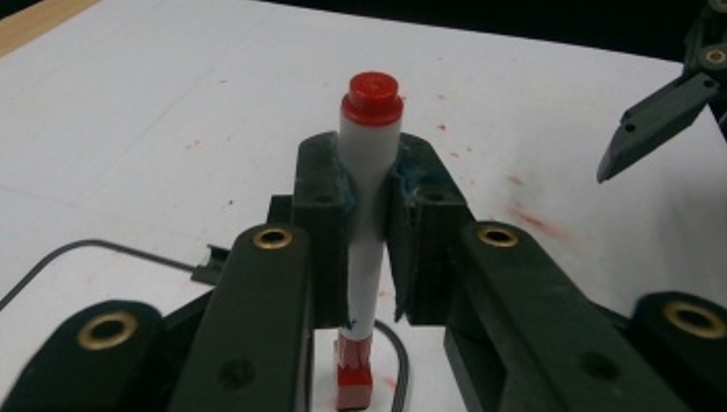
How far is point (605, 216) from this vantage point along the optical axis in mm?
240

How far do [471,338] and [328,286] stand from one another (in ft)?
0.088

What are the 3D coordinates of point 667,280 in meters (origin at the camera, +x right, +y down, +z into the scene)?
(0.139, 0.034, 0.213)

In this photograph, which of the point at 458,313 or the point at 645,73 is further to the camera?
the point at 645,73

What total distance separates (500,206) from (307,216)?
179 millimetres

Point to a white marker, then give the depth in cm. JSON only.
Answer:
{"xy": [369, 160], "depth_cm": 9.5}

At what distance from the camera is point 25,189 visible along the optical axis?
0.726ft

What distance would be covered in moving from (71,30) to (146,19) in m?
0.059

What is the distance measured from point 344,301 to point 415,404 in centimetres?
9.6

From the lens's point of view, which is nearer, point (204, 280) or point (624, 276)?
point (204, 280)

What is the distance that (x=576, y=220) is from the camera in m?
0.236

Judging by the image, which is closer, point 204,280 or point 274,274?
point 274,274

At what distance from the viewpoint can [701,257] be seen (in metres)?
0.224

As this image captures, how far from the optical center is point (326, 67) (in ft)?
1.096

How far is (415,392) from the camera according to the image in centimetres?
16.5

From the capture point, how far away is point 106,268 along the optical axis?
18.7cm

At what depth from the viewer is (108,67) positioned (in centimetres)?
31.3

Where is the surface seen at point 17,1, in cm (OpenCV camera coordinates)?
(-77.0, -45.6, 94.4)
